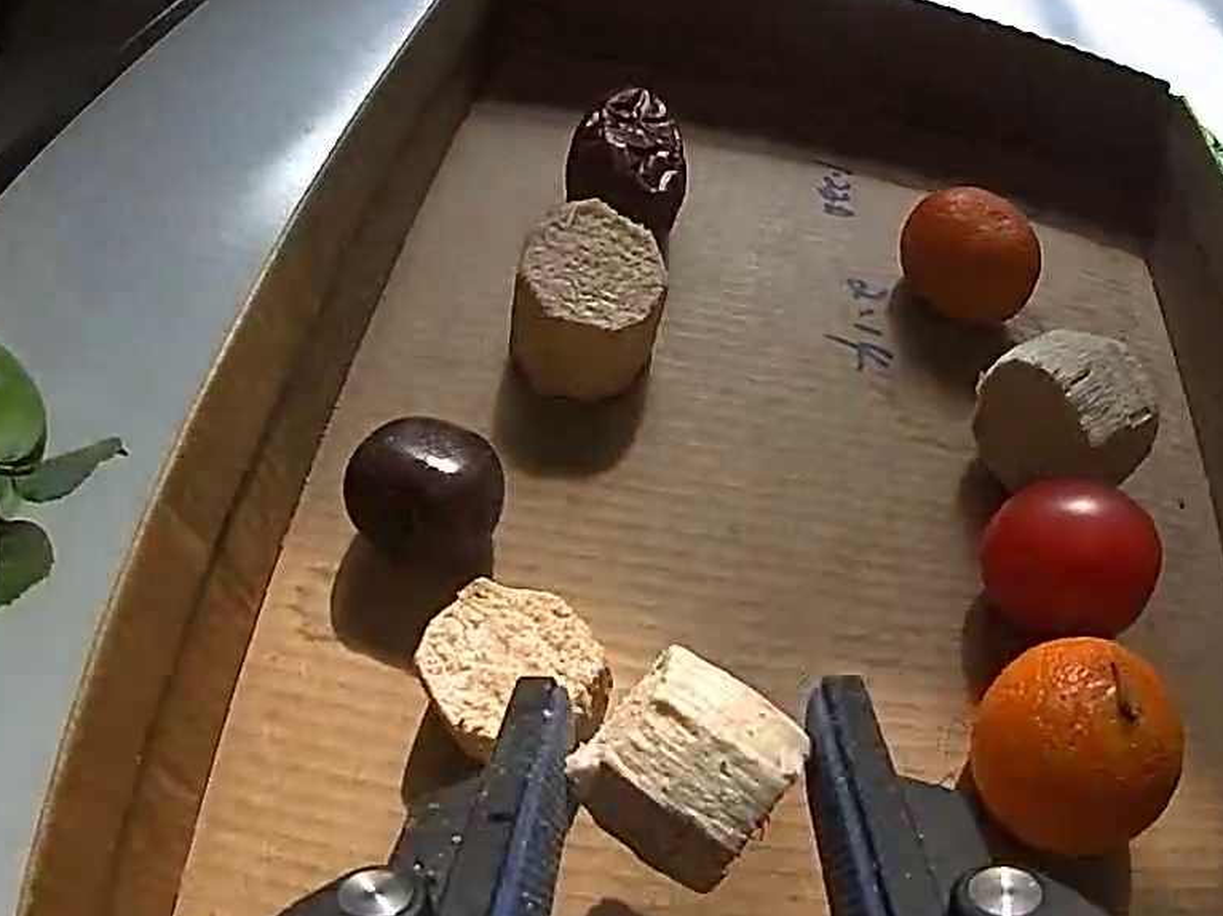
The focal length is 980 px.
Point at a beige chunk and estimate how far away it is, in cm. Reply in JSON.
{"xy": [690, 766], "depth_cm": 10.3}
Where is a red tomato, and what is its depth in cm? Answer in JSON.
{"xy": [1072, 557], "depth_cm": 15.1}
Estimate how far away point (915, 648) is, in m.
0.164
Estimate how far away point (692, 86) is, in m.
0.247
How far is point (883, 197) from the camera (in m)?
0.235
